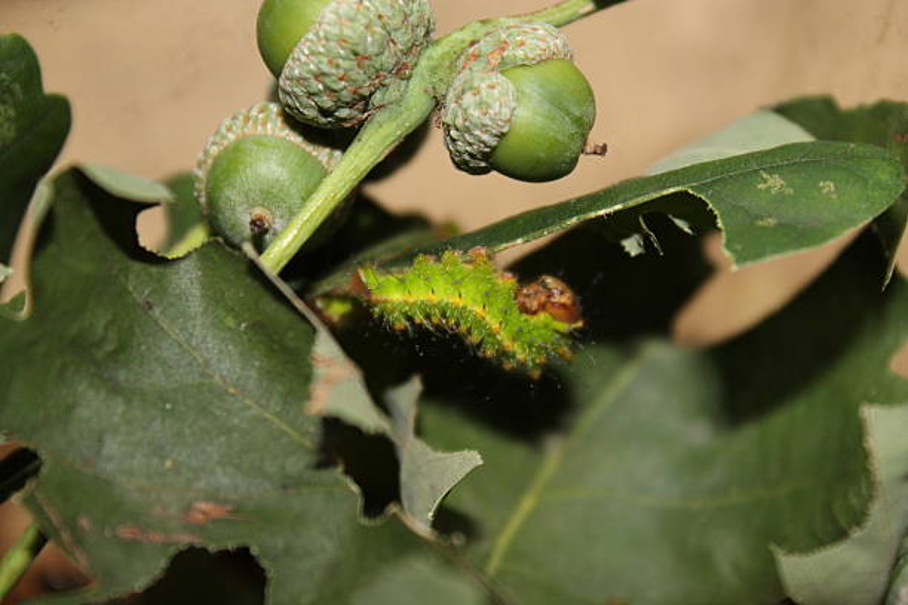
Please tell me the depth of the scaly acorn cup near 518,106 as seen from the camera. Reply in plain English.
Answer: That's 15 cm.
Where along the depth axis is the surface at 669,312, counting from the camera? Reply in plain English.
Answer: Roughly 20 cm.
What's the z-distance of the acorn cap near 493,89 from the camera? Reply in plain English.
Answer: 15 cm.
What distance separates the green caterpillar near 476,307 from the camera? Reply in plain English.
Answer: 16 cm.
Along the viewing direction, how far away is the dark green leaf near 739,199? Reply in plain English.
Answer: Around 14 cm.
The surface at 758,444 is it farther from camera than the surface at 171,361?
Answer: Yes
Tell me the distance between the camera and the surface at 518,120. Reply in plain English.
Answer: Close to 15 cm.
